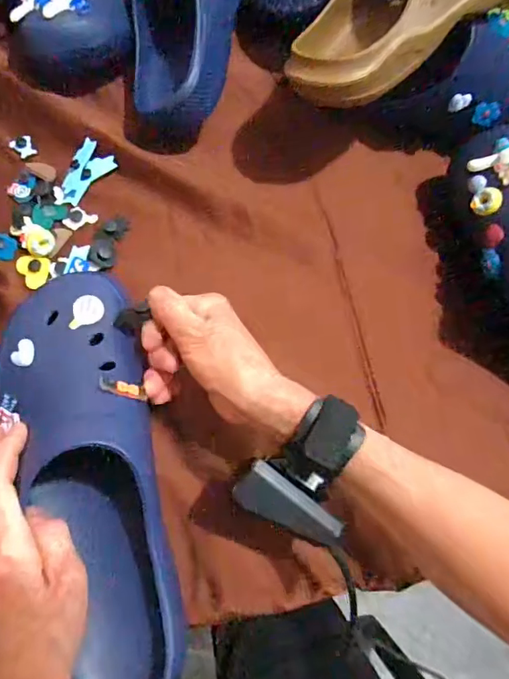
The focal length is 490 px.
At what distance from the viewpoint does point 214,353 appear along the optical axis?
0.318 m

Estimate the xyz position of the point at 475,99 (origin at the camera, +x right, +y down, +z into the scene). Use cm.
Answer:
(20.9, -23.0, 46.0)

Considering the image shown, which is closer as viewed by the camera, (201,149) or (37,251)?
(37,251)

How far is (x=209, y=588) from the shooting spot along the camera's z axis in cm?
36.3

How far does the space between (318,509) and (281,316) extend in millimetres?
184

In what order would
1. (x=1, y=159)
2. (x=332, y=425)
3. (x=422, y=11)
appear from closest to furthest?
(x=332, y=425) → (x=422, y=11) → (x=1, y=159)

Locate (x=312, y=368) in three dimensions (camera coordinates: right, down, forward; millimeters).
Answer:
(49, 24, 432)

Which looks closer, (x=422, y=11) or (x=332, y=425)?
(x=332, y=425)

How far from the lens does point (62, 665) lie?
278 millimetres

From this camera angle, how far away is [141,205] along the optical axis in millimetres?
457

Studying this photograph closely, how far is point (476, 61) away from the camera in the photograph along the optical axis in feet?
1.459

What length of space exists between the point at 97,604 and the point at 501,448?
33.4cm

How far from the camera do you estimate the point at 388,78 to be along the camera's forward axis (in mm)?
390

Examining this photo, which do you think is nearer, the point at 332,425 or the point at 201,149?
the point at 332,425

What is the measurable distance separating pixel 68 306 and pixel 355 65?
29.4 cm

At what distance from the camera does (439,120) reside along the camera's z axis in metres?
0.472

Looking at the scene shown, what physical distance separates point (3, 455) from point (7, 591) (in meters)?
0.072

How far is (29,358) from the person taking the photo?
338 millimetres

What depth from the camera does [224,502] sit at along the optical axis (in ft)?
1.229

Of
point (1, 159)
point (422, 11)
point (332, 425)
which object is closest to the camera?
point (332, 425)

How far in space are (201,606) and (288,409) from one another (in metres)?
0.164

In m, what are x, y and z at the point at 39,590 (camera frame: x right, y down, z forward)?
(-0.120, 0.138, 0.275)

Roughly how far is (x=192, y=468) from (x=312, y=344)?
0.149m
